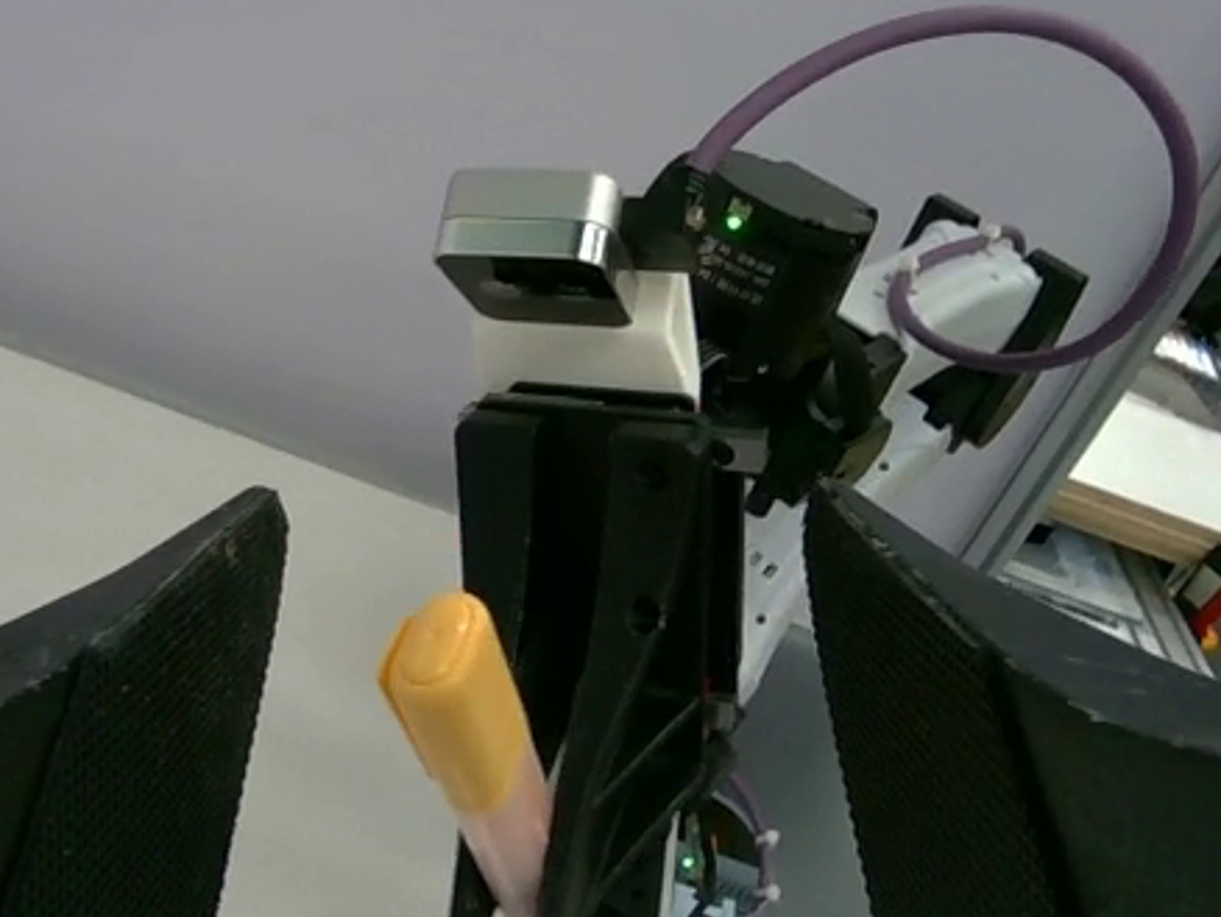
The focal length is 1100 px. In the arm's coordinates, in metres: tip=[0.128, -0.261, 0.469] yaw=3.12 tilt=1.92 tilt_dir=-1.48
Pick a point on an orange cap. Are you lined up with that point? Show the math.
Orange cap: pixel (450, 684)
Going straight down, the gripper lands: below the picture
Error right in the picture ≈ -0.001 m
Error up in the picture ≈ 0.015 m
Picture right, in the arm's axes = (cos(yaw), sin(yaw)) = (cos(3.12), sin(3.12)) = (-1.000, 0.022)
Picture up, in the arm's axes = (-sin(yaw), cos(yaw)) = (-0.022, -1.000)
Move = error right × picture right + error up × picture up = -0.001 × (-1.000, 0.022) + 0.015 × (-0.022, -1.000) = (0.001, -0.015) m
Target = tip + move = (0.128, -0.261) + (0.001, -0.015) = (0.129, -0.276) m
Distance to move = √(0.001² + (-0.015)²) = 0.015 m
Lined up (within 0.02 m)? 0.015 < 0.02, so yes
